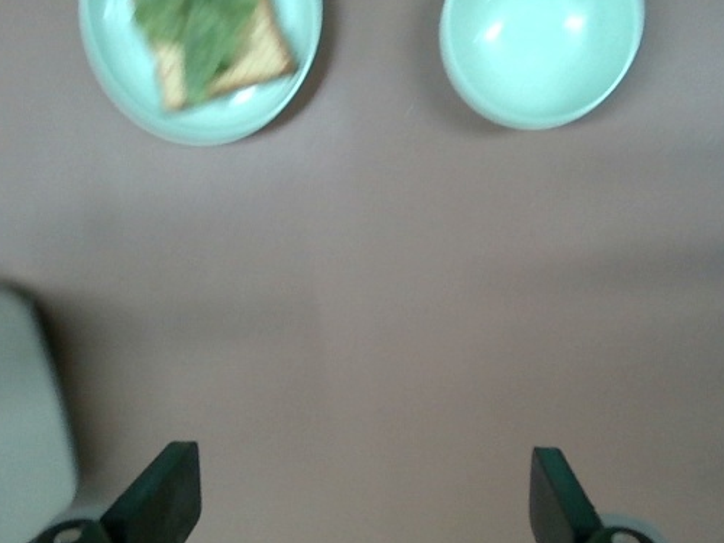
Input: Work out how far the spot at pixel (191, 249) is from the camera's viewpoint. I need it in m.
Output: approximately 0.524 m
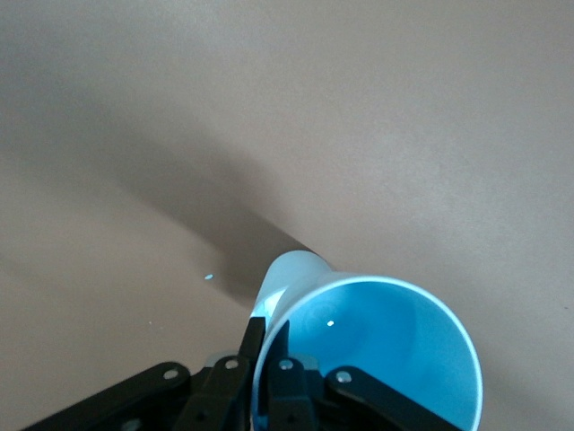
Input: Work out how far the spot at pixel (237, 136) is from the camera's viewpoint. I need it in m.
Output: approximately 0.267 m
